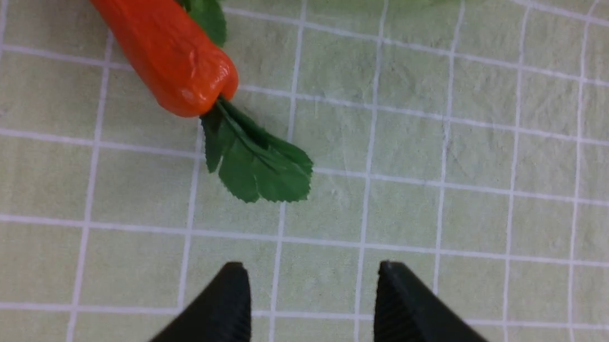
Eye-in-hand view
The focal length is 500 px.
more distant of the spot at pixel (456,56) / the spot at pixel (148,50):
the spot at pixel (456,56)
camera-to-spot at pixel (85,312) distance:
23.8 cm
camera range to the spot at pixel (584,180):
32.7 cm
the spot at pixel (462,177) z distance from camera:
30.2 cm
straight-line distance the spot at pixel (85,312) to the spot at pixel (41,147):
8.0 cm
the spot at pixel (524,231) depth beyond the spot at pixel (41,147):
7.5 cm
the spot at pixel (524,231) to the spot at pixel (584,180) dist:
5.7 cm
